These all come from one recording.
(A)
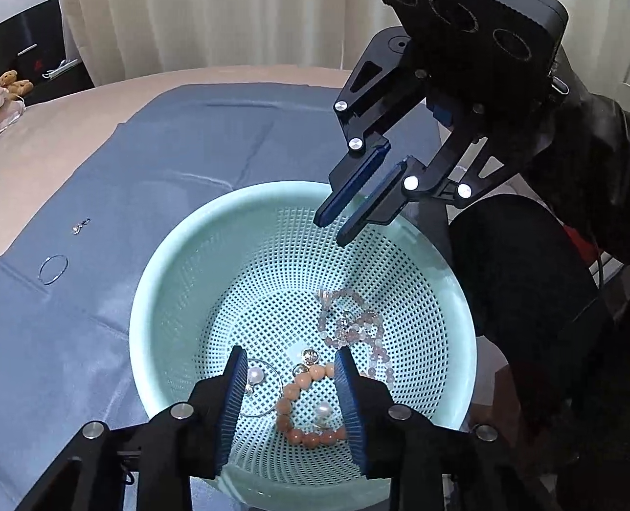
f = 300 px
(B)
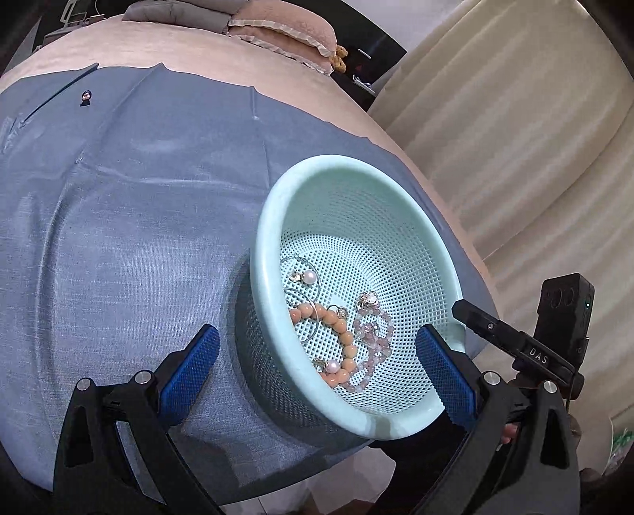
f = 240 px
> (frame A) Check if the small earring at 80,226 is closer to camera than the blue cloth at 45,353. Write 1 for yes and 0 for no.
0
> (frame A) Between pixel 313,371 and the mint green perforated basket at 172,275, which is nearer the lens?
the mint green perforated basket at 172,275
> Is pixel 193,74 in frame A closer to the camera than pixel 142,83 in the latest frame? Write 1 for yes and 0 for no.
0
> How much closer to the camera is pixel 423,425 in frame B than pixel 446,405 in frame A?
3.6 cm
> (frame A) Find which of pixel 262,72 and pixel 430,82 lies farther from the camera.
pixel 262,72
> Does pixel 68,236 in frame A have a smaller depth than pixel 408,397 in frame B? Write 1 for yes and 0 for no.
0
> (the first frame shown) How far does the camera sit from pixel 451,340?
17.1 cm
